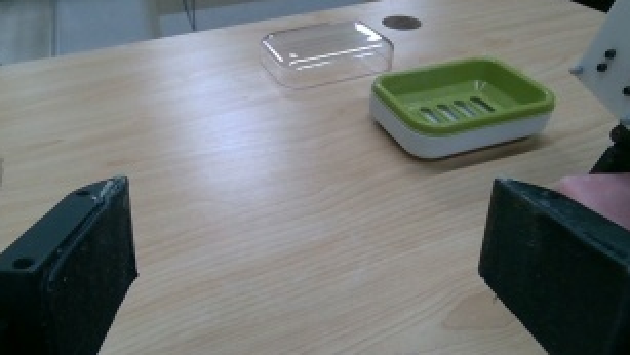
**Question:** Find the distance between the green dish near <444, 138> and the camera. Measure in millimetres. Roughly is fine.
**Answer:** Approximately 335 mm.

**Question:** How much length does the green dish near <444, 138> have in millimetres? Roughly is fine.
**Answer:** Approximately 140 mm.

